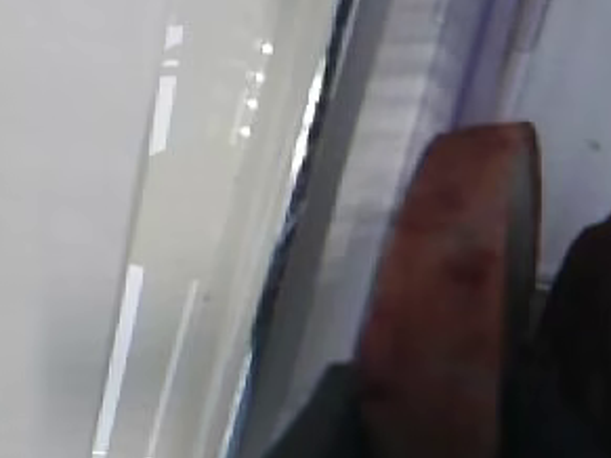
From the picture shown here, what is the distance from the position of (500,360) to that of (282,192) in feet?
0.279

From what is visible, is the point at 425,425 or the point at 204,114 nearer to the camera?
the point at 425,425

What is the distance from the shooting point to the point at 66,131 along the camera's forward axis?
0.175 m

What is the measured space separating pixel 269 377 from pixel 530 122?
0.065 meters

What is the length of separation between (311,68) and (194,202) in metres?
0.030

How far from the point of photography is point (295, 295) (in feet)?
0.601

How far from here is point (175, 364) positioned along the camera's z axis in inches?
7.22

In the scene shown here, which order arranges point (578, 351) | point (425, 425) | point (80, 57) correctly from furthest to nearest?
point (80, 57) → point (578, 351) → point (425, 425)

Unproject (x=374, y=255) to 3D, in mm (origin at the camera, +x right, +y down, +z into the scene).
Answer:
(12, 5, 183)

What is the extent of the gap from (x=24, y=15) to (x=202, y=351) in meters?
0.063

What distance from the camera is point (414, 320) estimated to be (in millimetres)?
100

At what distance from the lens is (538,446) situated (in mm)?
95

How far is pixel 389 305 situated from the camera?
10.3cm

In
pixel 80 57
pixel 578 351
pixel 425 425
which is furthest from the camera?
pixel 80 57

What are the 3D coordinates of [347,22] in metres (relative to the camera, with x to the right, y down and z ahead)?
(0.007, -0.034, 0.171)

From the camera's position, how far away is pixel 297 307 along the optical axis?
184mm

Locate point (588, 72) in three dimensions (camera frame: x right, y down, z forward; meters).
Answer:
(0.050, -0.028, 0.176)

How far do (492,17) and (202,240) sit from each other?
0.063 meters

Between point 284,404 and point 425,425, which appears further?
point 284,404

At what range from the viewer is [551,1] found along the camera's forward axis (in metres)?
0.174

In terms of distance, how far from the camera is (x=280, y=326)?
0.603 ft

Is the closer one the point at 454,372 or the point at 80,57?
the point at 454,372

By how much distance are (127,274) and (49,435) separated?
0.106ft
